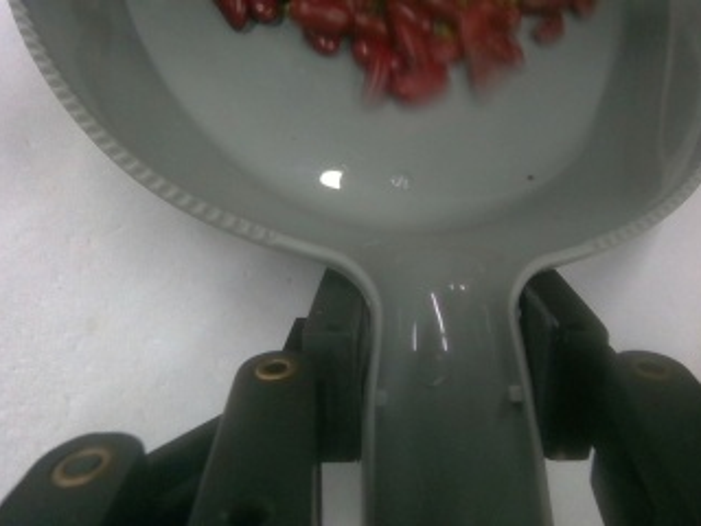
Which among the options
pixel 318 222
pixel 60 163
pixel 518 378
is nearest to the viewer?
pixel 518 378

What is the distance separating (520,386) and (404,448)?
0.80 inches

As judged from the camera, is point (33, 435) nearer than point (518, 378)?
No

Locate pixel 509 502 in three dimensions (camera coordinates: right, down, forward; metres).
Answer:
(0.022, 0.034, 0.065)

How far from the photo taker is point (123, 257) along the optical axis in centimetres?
11.4

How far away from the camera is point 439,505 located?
2.64 inches

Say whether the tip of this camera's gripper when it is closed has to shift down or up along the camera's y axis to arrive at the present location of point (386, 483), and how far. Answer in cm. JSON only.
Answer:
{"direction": "down", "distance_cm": 2.5}

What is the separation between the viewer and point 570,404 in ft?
0.234

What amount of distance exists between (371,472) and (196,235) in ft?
0.236

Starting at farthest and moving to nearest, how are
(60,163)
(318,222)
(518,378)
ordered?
1. (60,163)
2. (318,222)
3. (518,378)

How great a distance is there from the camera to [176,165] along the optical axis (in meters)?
0.091

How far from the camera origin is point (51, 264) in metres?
0.113

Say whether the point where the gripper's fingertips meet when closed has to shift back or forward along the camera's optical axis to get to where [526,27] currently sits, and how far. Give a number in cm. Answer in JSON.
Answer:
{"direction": "forward", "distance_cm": 2.7}

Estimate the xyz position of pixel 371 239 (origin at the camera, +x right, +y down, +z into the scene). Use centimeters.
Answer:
(0.4, -0.5, 9.7)

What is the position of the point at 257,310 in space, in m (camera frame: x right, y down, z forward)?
(-0.021, 0.011, 0.113)

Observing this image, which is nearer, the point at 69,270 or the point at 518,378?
the point at 518,378

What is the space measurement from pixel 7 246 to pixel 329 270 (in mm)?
75

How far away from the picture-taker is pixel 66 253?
0.373ft

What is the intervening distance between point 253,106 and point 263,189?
24mm

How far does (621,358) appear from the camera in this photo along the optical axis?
0.219 ft

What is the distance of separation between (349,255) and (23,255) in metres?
0.077

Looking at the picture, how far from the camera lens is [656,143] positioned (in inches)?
4.28

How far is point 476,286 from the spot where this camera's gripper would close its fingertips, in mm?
30

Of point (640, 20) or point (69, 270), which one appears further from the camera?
point (640, 20)

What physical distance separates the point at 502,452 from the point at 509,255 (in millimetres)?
37

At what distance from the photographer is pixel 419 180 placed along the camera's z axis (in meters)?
0.113

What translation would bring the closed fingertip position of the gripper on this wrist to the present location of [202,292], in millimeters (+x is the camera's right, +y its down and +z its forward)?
(-53, -1, 1)
